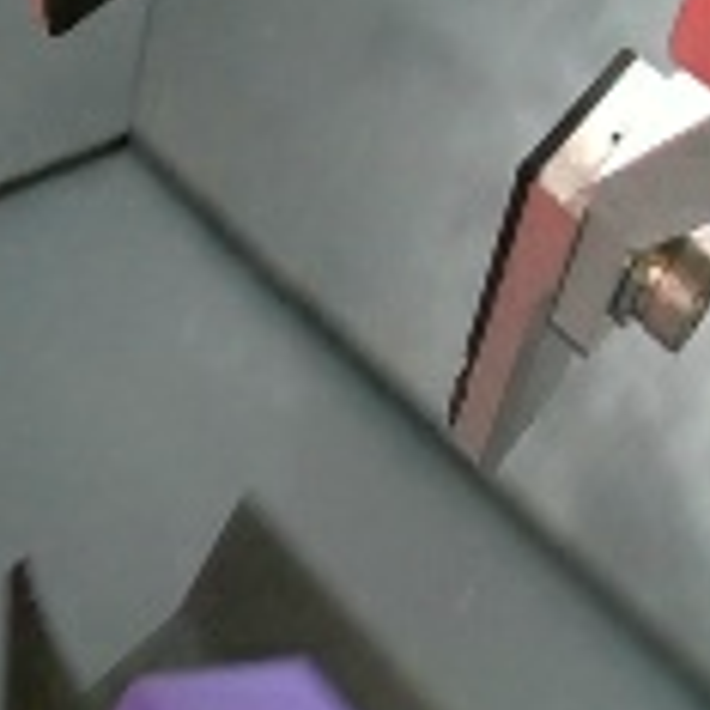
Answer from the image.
**What's the spatial distance between the surface at (x=203, y=306) and the surface at (x=658, y=682)?**
230 millimetres

**which of the surface at (x=658, y=682) and the surface at (x=203, y=306) does the camera see from farther away**
the surface at (x=203, y=306)

**What distance is the surface at (x=336, y=500) from the camera at?**
401 millimetres

**Where along the depth axis is the surface at (x=379, y=433), counting from the camera?**
435 millimetres

**Looking at this photo, what's the depth of the surface at (x=524, y=45)?**
469 millimetres

**What distance is the surface at (x=179, y=215) from the camera at?**
495 millimetres

**Any idea how far the surface at (x=330, y=597) is from the surface at (x=179, y=215)?**
227 millimetres

